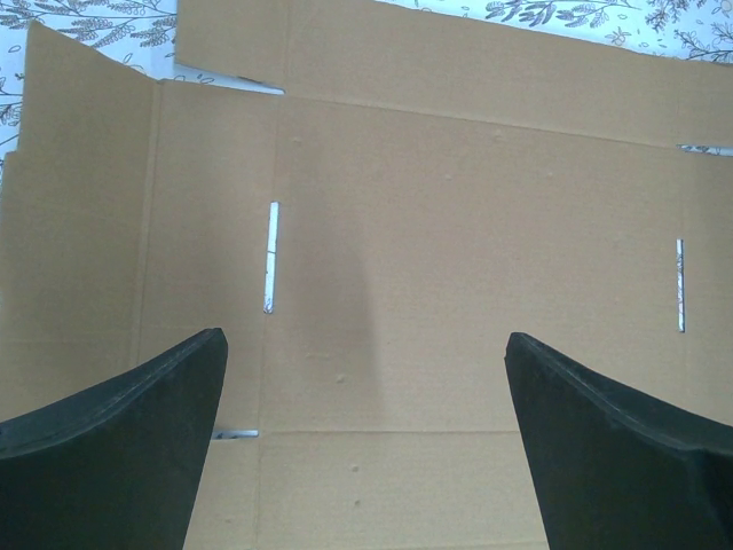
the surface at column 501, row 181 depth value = 29.2 cm.
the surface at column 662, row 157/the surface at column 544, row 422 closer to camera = The surface at column 544, row 422.
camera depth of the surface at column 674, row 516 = 6.7 cm.
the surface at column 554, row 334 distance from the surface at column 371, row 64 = 19.0 cm.
